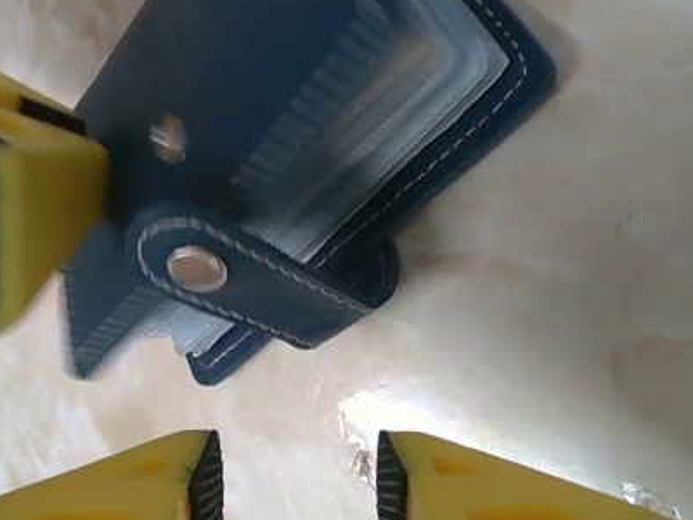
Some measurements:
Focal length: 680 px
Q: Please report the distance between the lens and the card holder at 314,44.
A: 9.5 centimetres or so.
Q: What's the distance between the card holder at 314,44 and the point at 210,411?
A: The distance is about 10.1 centimetres.
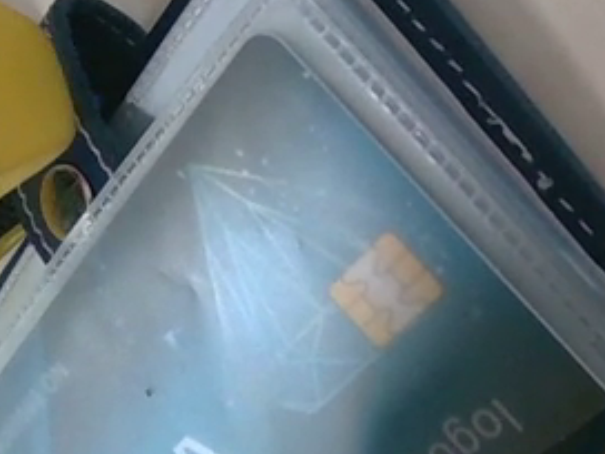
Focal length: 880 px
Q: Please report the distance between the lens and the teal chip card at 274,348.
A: 9.9 centimetres or so.
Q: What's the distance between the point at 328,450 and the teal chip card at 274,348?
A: The distance is about 1.3 centimetres.
